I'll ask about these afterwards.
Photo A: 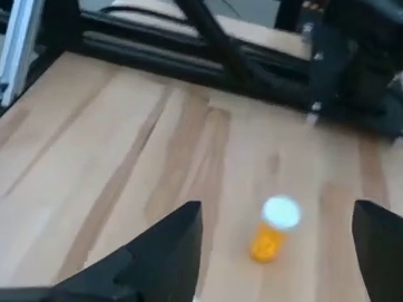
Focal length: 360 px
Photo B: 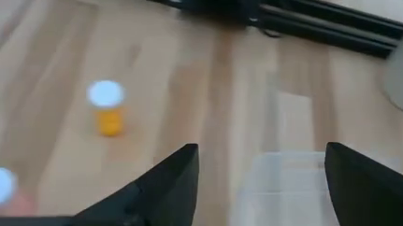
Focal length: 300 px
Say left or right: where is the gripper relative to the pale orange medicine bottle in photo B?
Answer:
Right.
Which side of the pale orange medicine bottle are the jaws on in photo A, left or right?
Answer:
Left.
